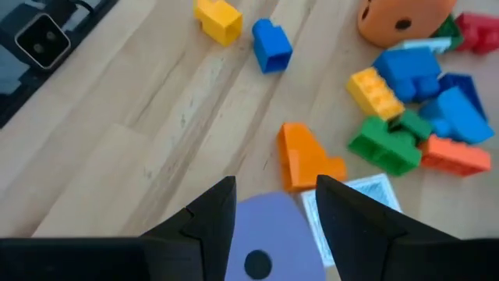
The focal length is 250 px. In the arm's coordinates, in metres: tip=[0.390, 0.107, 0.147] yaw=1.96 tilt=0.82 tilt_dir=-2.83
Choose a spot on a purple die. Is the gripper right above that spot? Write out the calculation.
Purple die: at (274, 252)
Going straight down, the gripper lands at: (258, 213)
Error right in the picture ≈ 0.010 m
Error up in the picture ≈ -0.023 m
Picture right, in the arm's axes = (cos(yaw), sin(yaw)) = (cos(1.96), sin(1.96)) = (-0.379, 0.925)
Picture up, in the arm's axes = (-sin(yaw), cos(yaw)) = (-0.925, -0.379)
Move = error right × picture right + error up × picture up = 0.010 × (-0.379, 0.925) + (-0.023) × (-0.925, -0.379) = (0.017, 0.018) m
Goal = tip + move = (0.390, 0.107) + (0.017, 0.018) = (0.407, 0.125) m
Length of the move = √(0.017² + 0.018²) = 0.025 m
Lined up (within 0.02 m)? 0.025 ≥ 0.02, so no
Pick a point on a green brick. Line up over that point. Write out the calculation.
Green brick: at (385, 147)
Going straight down, the gripper lands at: (258, 213)
Error right in the picture ≈ 0.130 m
Error up in the picture ≈ 0.072 m
Picture right, in the arm's axes = (cos(yaw), sin(yaw)) = (cos(1.96), sin(1.96)) = (-0.379, 0.925)
Picture up, in the arm's axes = (-sin(yaw), cos(yaw)) = (-0.925, -0.379)
Move = error right × picture right + error up × picture up = 0.130 × (-0.379, 0.925) + 0.072 × (-0.925, -0.379) = (-0.116, 0.093) m
Goal = tip + move = (0.390, 0.107) + (-0.116, 0.093) = (0.274, 0.200) m
Length of the move = √((-0.116)² + 0.093²) = 0.149 m
Lined up already (within 0.02 m)? 0.149 ≥ 0.02, so no
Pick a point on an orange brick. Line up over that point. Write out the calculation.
Orange brick: at (453, 157)
Going straight down, the gripper lands at: (258, 213)
Error right in the picture ≈ 0.201 m
Error up in the picture ≈ 0.066 m
Picture right, in the arm's axes = (cos(yaw), sin(yaw)) = (cos(1.96), sin(1.96)) = (-0.379, 0.925)
Picture up, in the arm's axes = (-sin(yaw), cos(yaw)) = (-0.925, -0.379)
Move = error right × picture right + error up × picture up = 0.201 × (-0.379, 0.925) + 0.066 × (-0.925, -0.379) = (-0.137, 0.161) m
Goal = tip + move = (0.390, 0.107) + (-0.137, 0.161) = (0.253, 0.268) m
Length of the move = √((-0.137)² + 0.161²) = 0.211 m
Lined up already (within 0.02 m)? 0.211 ≥ 0.02, so no
